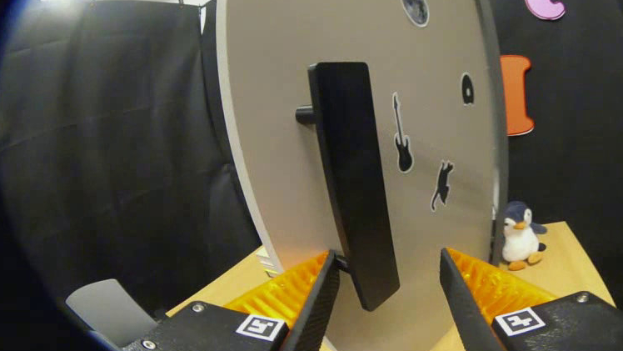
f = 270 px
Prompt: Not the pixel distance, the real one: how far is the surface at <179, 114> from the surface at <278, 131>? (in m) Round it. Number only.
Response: 1.15

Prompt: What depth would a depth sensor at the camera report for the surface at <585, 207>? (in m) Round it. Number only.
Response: 0.57

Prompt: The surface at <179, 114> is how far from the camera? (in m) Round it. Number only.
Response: 1.09

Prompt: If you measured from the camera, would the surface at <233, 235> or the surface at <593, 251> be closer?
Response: surface at <593, 251>

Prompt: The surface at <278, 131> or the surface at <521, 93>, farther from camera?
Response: surface at <521, 93>

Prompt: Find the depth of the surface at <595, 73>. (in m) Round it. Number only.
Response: 0.42

